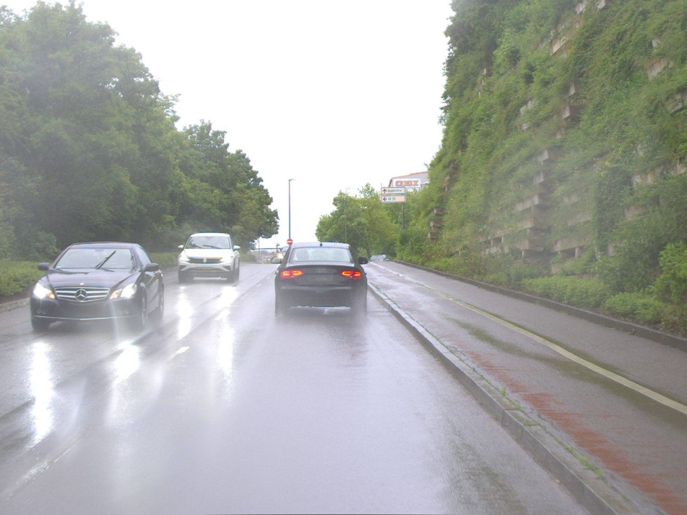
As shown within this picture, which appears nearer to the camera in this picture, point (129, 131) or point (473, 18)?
point (129, 131)

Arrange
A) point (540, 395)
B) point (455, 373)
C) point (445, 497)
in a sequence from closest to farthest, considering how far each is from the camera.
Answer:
point (445, 497)
point (540, 395)
point (455, 373)

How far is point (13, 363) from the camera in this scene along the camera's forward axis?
16.7 metres

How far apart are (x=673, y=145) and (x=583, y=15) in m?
19.8

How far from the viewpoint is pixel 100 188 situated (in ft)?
142

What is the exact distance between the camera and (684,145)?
23.6 m

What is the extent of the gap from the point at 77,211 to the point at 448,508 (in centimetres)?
3825

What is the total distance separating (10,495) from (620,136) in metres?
26.4

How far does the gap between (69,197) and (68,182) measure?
2.30 m

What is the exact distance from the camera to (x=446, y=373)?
53.7ft

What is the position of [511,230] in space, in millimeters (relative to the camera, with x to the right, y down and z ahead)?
(5213, -844, 45707)

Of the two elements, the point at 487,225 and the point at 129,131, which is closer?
the point at 129,131

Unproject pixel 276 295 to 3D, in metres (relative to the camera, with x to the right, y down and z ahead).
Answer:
(-1.22, 0.69, 26.80)

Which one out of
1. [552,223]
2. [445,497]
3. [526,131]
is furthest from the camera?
[526,131]

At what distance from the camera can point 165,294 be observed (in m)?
24.5

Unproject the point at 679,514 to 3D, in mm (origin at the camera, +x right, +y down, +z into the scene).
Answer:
(1666, 1265, 7323)

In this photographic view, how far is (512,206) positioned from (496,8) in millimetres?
32074

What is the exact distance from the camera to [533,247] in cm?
3842

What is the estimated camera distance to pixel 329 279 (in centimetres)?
2693

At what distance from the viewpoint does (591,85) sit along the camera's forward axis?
38819 mm

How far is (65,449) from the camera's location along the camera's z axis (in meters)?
10.2

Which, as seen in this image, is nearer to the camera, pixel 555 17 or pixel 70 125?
pixel 70 125

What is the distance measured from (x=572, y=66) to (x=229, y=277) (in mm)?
14550
